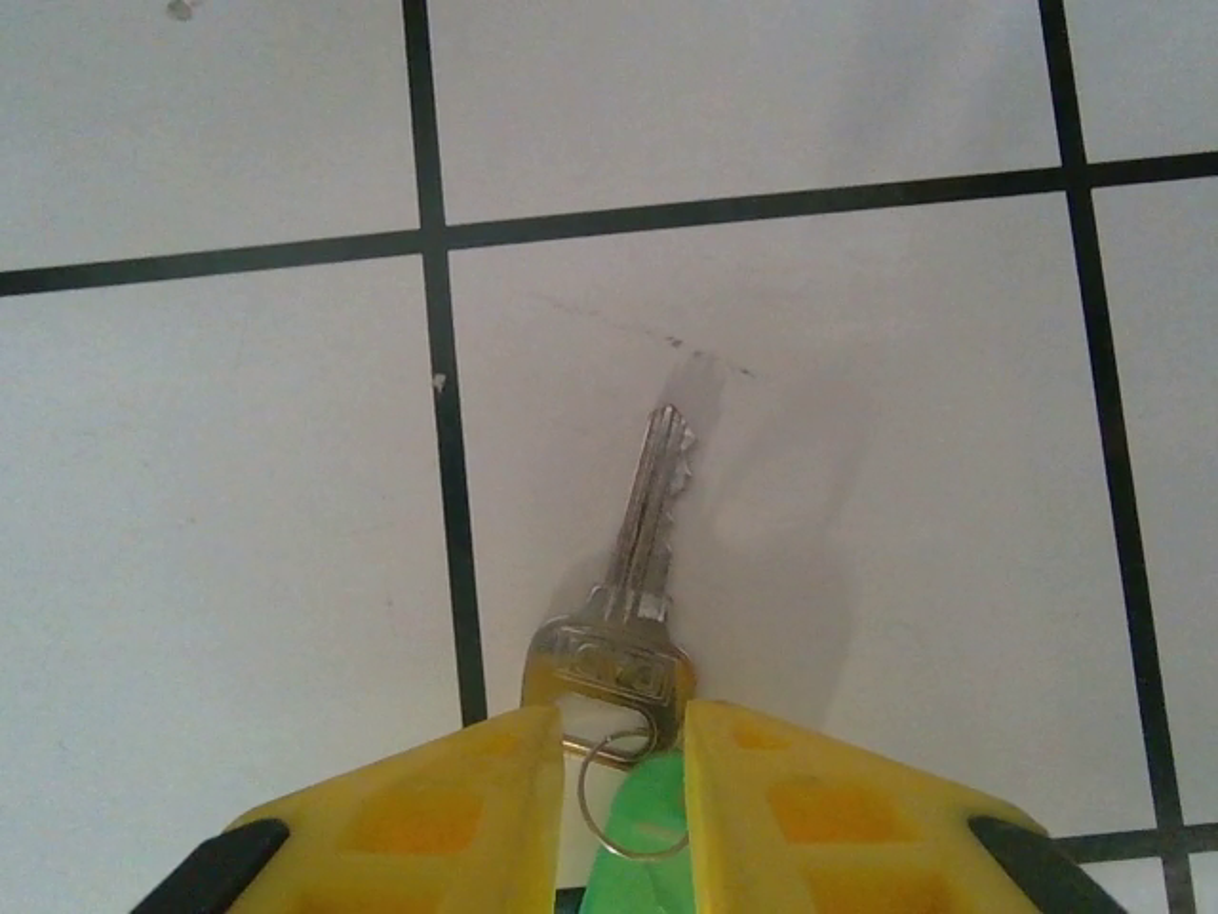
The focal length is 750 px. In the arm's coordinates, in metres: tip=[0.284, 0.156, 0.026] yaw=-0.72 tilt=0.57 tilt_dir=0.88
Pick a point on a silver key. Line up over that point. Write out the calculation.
Silver key: pixel (648, 515)
Going straight down, the gripper lands at: (626, 718)
Error right in the picture ≈ 0.003 m
Error up in the picture ≈ 0.028 m
Picture right, in the arm's axes = (cos(yaw), sin(yaw)) = (cos(-0.72), sin(-0.72)) = (0.752, -0.659)
Picture up, in the arm's axes = (-sin(yaw), cos(yaw)) = (0.659, 0.752)
Move = error right × picture right + error up × picture up = 0.003 × (0.752, -0.659) + 0.028 × (0.659, 0.752) = (0.021, 0.019) m
Target = tip + move = (0.284, 0.156) + (0.021, 0.019) = (0.305, 0.175) m
Length of the move = √(0.021² + 0.019²) = 0.028 m
Lined up already (within 0.02 m)? 0.028 ≥ 0.02, so no
